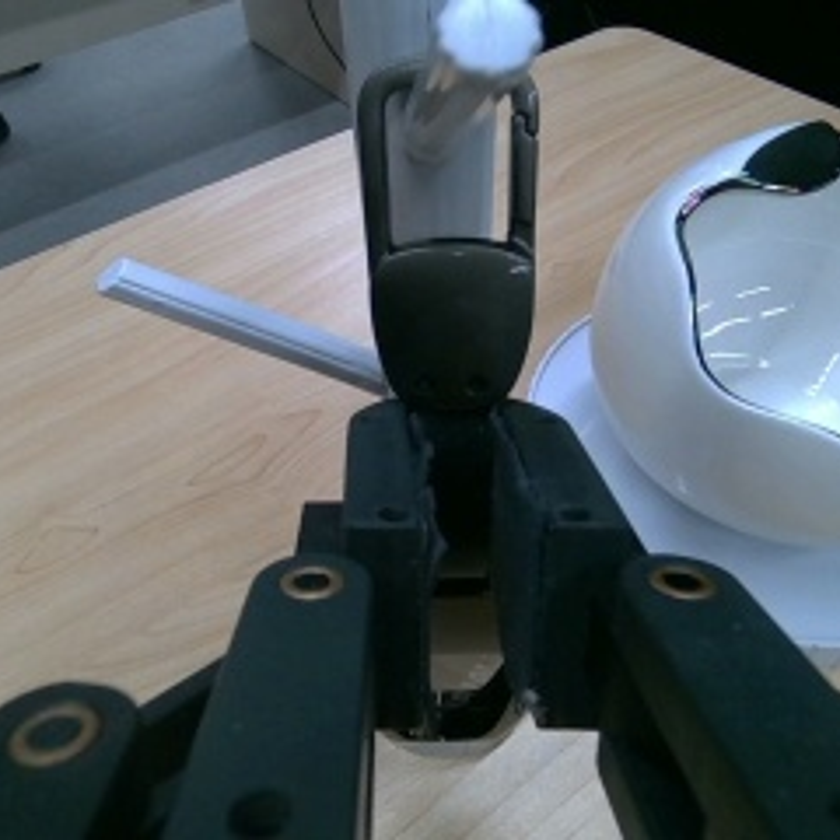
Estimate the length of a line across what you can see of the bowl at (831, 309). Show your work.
True span ≈ 12.0 cm
Edge pixels: (829, 127), (829, 540)
Span in pixels = 540 - 127 = 413 px
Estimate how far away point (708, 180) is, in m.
0.220
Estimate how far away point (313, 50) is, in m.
1.789
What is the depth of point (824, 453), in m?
0.191
